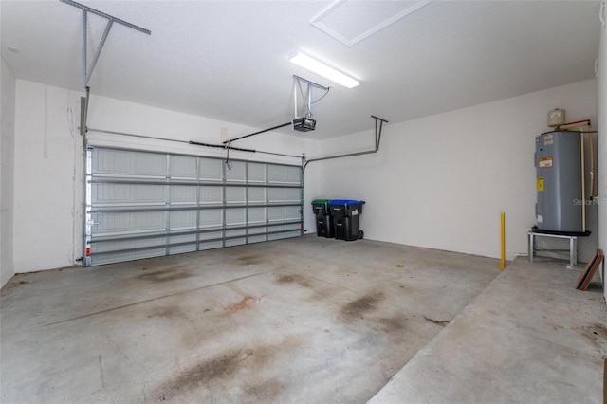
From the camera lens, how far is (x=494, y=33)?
273 centimetres

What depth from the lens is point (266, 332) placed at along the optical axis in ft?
7.38

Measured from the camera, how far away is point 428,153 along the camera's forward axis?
5.64 metres

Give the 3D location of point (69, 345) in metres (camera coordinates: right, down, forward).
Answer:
(-1.91, 1.17, 2.04)

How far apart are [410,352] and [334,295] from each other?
1.21 m

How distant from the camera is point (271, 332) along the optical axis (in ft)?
7.37

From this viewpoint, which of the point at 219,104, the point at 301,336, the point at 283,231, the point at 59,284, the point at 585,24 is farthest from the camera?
the point at 283,231

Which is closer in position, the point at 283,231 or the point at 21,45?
the point at 21,45

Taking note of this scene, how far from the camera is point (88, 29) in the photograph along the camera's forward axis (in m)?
2.72

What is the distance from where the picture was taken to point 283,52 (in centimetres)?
312

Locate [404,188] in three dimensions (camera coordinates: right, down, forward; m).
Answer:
(2.45, -0.33, 6.06)

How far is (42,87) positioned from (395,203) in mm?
7111

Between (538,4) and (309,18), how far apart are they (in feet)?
6.99

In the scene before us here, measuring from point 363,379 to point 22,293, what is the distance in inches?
164

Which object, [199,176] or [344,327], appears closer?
[344,327]

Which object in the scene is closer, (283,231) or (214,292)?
(214,292)

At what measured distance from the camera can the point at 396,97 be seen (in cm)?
455

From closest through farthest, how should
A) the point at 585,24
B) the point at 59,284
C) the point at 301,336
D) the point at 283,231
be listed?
1. the point at 301,336
2. the point at 585,24
3. the point at 59,284
4. the point at 283,231

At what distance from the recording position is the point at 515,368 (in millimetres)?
1522

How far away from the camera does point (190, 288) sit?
3305 mm

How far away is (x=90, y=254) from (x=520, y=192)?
7.63 m

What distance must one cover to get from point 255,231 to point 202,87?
12.1 ft

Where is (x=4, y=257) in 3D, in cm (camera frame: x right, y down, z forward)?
(-407, 76, 340)
